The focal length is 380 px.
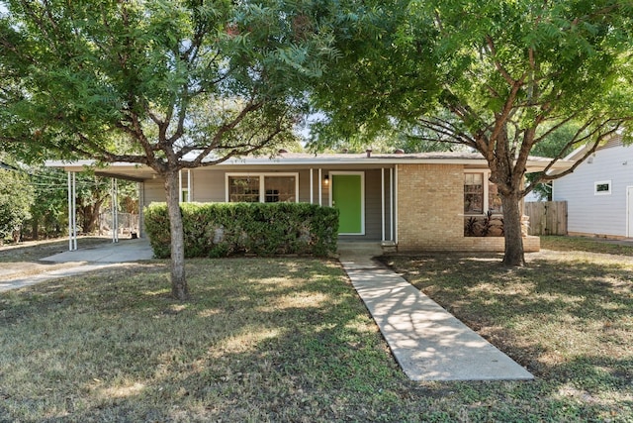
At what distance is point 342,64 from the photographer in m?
5.07

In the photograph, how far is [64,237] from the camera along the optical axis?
59.3 feet

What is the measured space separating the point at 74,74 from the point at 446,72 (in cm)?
504

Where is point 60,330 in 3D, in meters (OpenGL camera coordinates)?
(-2.72, -1.26, -4.08)

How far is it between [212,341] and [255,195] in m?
9.15

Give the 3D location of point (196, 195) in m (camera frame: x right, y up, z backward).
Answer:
(-3.99, 0.53, -12.72)

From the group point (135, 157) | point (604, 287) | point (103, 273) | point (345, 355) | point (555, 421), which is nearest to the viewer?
point (555, 421)

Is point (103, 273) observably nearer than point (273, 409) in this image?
No

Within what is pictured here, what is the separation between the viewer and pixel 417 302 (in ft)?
17.6

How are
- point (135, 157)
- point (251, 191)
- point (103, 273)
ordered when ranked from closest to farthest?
1. point (135, 157)
2. point (103, 273)
3. point (251, 191)

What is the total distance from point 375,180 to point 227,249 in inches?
219

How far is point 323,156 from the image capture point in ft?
39.8

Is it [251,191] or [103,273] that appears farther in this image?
[251,191]

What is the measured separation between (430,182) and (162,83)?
28.6ft

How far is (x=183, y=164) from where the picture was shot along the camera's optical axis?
5.31m

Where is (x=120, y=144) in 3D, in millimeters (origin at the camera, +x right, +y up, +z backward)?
(-3439, 1178, -6703)

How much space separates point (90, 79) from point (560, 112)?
7.62 metres

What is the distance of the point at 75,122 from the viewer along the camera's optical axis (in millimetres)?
4434

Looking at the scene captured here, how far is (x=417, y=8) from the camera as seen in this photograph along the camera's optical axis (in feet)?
14.0

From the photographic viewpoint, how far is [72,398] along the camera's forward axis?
8.67 feet

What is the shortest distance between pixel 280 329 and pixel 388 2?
4078 mm

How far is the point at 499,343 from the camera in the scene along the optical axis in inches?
148

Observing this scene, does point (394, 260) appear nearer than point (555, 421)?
No
